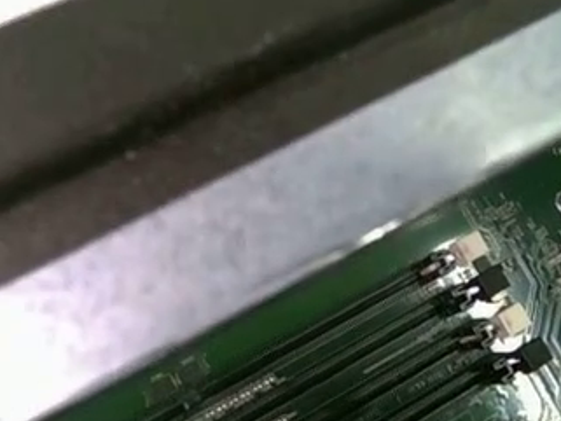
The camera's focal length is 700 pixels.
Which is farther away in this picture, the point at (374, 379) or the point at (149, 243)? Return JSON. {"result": "point at (374, 379)"}
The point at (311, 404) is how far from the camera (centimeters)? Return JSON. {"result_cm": 17.8}
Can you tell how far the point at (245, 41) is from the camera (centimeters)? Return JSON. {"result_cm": 3.6}
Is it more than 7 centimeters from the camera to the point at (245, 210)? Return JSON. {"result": false}
